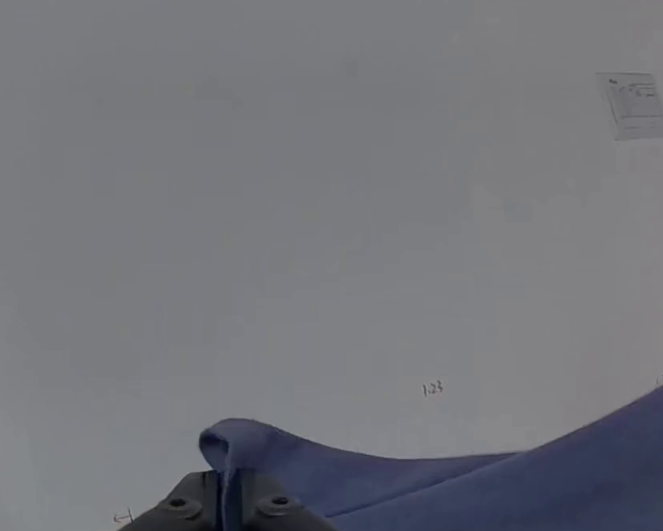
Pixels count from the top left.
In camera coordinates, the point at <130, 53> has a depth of 79.7 centimetres.
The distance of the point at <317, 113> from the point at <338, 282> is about 32.0 centimetres.
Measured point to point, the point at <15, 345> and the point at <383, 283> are 74.1 centimetres apart.
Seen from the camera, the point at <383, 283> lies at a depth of 84.0 centimetres.
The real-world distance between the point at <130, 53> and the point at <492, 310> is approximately 87.9 centimetres.
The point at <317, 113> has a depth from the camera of 83.7 centimetres.
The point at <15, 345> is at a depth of 75.2 centimetres.
